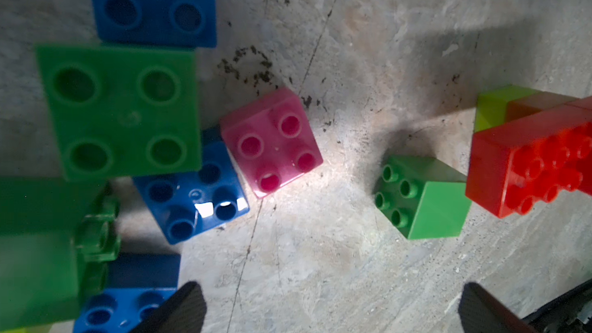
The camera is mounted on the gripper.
- On a slide of this picture viewed from its printed side, which way from the loose pink brick near (x=271, y=142) is the loose lego near (x=121, y=108), right or left?
[A] left [B] right
- A
- If the green brick near (x=75, y=124) tows the loose pink brick near (x=271, y=142) behind it, which way is the pair heading in the image, left or right?
[A] left [B] right
- A
- Were the photo reflected across its horizontal midline, where would the loose lego near (x=121, y=108) end up, right or left?
[A] left [B] right
- A
- Would the camera flash's light be stronger by the time it reached the blue brick near (x=190, y=195) than at the loose lego near (x=121, y=108)?
[A] yes [B] no
- B
